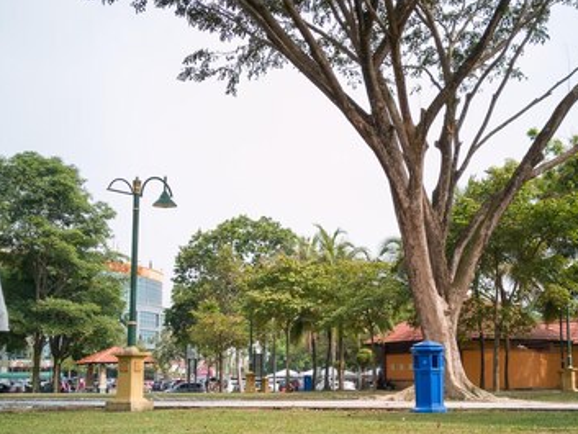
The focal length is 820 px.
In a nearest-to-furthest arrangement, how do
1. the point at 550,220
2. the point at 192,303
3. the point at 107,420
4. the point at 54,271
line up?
the point at 107,420, the point at 550,220, the point at 54,271, the point at 192,303

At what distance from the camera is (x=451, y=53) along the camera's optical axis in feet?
67.6

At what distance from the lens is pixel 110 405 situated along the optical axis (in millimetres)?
16542

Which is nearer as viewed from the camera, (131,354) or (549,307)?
(131,354)

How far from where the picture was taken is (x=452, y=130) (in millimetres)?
19142

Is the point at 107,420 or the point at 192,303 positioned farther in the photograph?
the point at 192,303

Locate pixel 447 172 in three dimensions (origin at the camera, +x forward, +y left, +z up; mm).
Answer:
(19007, -3719, 1033)

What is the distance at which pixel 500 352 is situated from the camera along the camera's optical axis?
44944 millimetres

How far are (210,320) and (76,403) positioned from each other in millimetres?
32216

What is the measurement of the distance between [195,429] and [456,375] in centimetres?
885

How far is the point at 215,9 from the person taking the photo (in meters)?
19.8

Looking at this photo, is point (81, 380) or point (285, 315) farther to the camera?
point (81, 380)

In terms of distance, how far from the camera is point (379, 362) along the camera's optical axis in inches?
1967

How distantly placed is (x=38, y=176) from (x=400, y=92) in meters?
32.2

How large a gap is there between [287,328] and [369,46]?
28640mm

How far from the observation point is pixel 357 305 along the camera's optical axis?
1505 inches

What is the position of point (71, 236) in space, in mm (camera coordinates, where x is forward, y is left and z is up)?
(45534, 11756, -1095)

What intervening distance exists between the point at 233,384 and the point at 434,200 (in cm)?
5546

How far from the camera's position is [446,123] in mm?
19082

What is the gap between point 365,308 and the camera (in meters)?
39.1

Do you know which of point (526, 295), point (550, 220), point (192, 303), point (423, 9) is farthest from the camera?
point (192, 303)

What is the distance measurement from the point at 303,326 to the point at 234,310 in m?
12.8

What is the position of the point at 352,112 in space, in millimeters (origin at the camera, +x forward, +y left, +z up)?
(17883, -1400, 2276)
